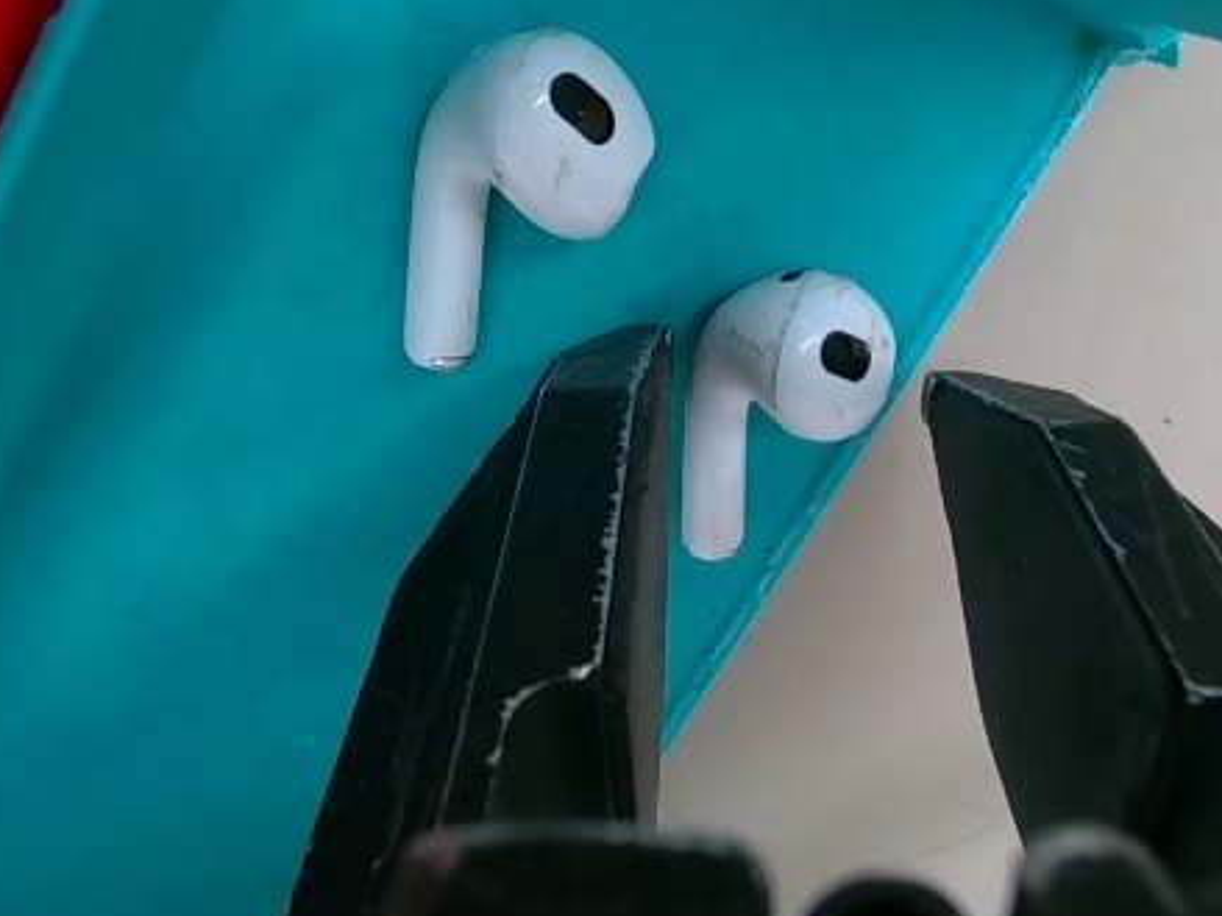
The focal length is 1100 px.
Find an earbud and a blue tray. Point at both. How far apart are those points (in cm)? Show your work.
Earbud: pixel (780, 377), depth ~ 9.5 cm
Blue tray: pixel (212, 588), depth ~ 10.7 cm
Difference across the image ~ 5.9 cm
Depth difference = 10.7 - 9.5 = 1.2 cm
Straight-line distance = sqrt(difference across the image**2 + depth difference**2) = sqrt(5.9**2 + 1.2**2) = 6.0 cm
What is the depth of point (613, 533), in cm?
6.6
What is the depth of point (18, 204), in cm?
7.2
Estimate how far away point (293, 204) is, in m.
0.10
